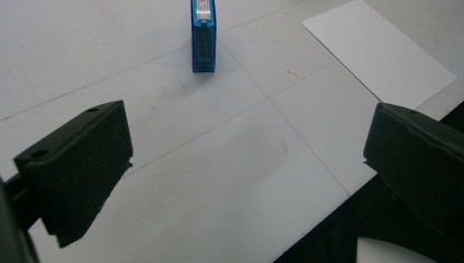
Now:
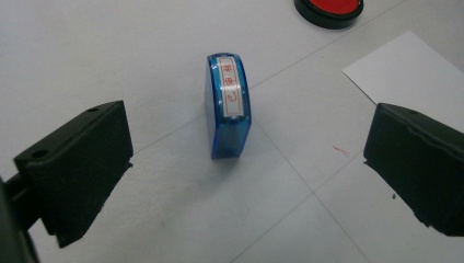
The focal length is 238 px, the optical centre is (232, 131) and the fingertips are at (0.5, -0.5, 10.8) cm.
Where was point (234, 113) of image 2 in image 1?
[204, 19]
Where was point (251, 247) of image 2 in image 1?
[217, 126]
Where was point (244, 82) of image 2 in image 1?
[213, 6]
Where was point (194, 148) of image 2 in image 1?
[180, 65]
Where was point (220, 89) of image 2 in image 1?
[196, 12]
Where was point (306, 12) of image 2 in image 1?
out of view
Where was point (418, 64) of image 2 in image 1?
[364, 21]
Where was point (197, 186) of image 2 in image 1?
[181, 88]
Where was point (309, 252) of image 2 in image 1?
[260, 133]
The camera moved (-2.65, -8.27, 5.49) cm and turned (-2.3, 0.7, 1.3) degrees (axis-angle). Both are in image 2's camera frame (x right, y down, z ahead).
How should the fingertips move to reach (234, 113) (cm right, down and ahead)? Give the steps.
In image 1: (204, 19)
Lens distortion: small
Corrected for the turn = (204, 19) rotated by (2.3, -0.7, -1.3) degrees = (198, 8)
Shift in y = 8 - 113 = -105 px
Pixels from centre = 8 - 131 = -123 px
Depth = (focal length * move down - pixels from centre * move ahead) / shift = (238 * (-8.27) - (-123) * 5.49) / (-105) = (-1968.26 - (-675.27)) / (-105) = -1292.99 / (-105) = 12.3 cm
Right of the camera = (x - centre x) * depth / focal length = (234 - 232) * 12.3 / 238 = 0.1 cm
Down from the camera = (y - centre y) * depth / focal length = (113 - 131) * 12.3 / 238 = -0.9 cm
Offset = (right, down, depth) - fingertips = (0.1, -0.9, 12.3) - (0.5, -0.5, 10.8) = (-0.4, -0.4, 1.5) cm
Between the fingers? no
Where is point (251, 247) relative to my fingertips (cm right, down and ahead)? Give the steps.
In image 1: (217, 126)
Lens distortion: small
Corrected for the turn = (217, 126) rotated by (2.3, -0.7, -1.3) degrees = (214, 117)
Shift in y = 117 - 247 = -130 px
Pixels from centre = 117 - 131 = -14 px
Depth = (focal length * move down - pixels from centre * move ahead) / shift = (238 * (-8.27) - (-14) * 5.49) / (-130) = (-1968.26 - (-76.86)) / (-130) = -1891.4 / (-130) = 14.5 cm
Right of the camera = (x - centre x) * depth / focal length = (251 - 232) * 14.5 / 238 = 1.2 cm
Down from the camera = (y - centre y) * depth / focal length = (247 - 131) * 14.5 / 238 = 7.1 cm
Offset = (right, down, depth) - fingertips = (1.2, 7.1, 14.5) - (0.5, -0.5, 10.8) = (0.7, 7.6, 3.7) cm
Between the fingers? no
